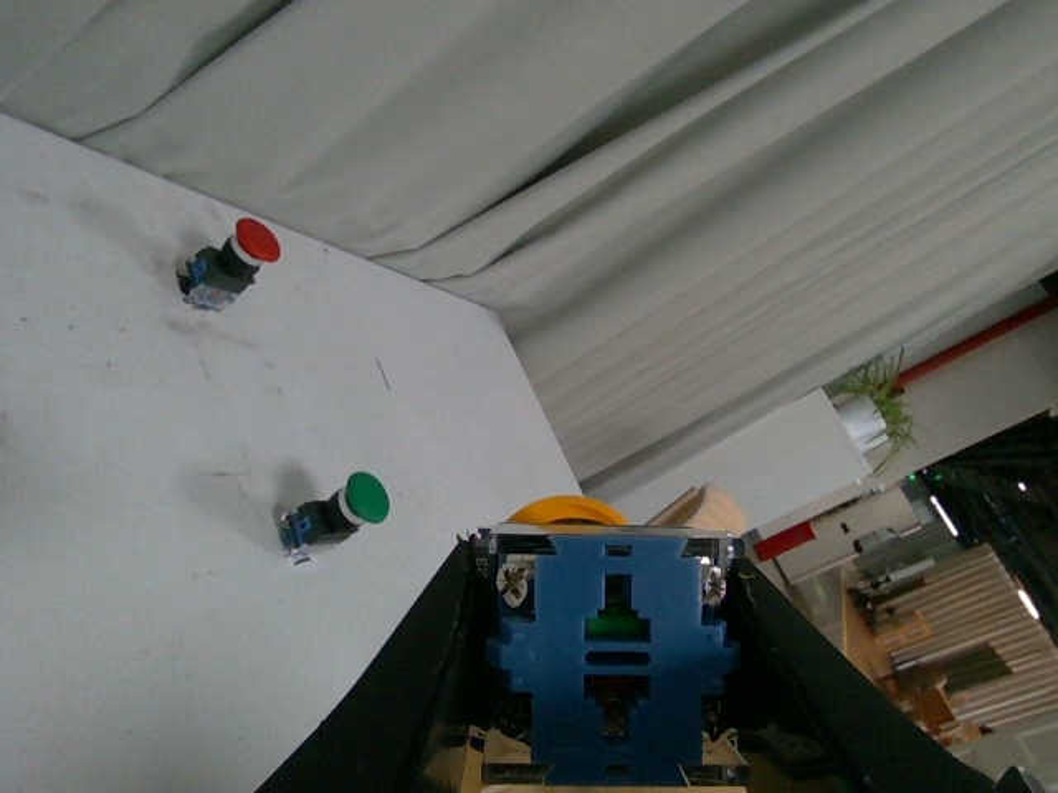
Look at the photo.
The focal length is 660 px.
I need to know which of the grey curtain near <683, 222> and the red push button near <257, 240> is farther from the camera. The grey curtain
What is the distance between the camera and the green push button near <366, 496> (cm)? Approximately 44.4 cm
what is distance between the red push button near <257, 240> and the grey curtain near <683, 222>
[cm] Approximately 66.6 cm
